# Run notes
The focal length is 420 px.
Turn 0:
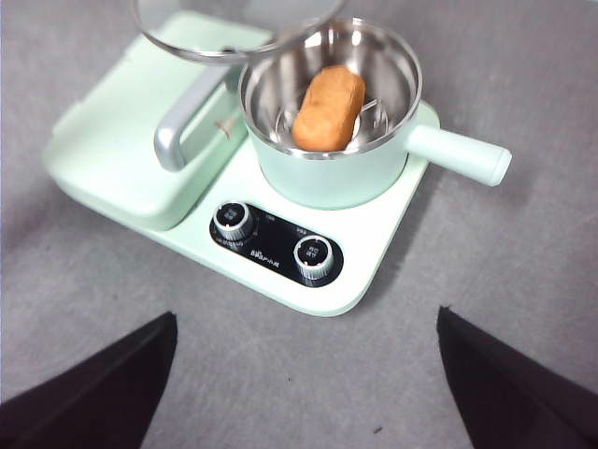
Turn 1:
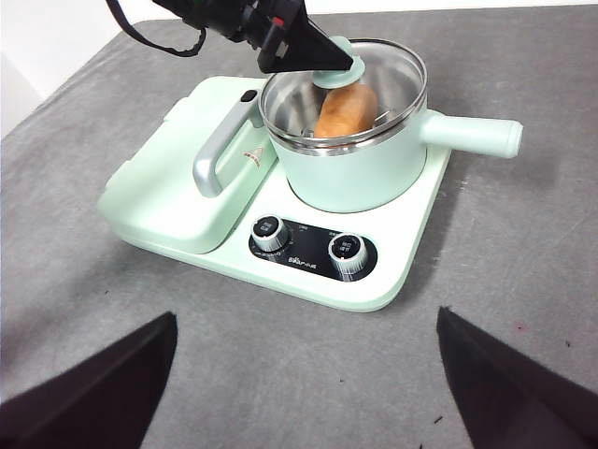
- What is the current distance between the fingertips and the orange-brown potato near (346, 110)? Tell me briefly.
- From the end effector fingertips to the orange-brown potato near (346, 110) it is 30.4 cm.
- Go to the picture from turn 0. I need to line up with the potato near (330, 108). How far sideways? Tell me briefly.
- Taken left-right from the claw, the potato near (330, 108) is located 2.0 cm to the right.
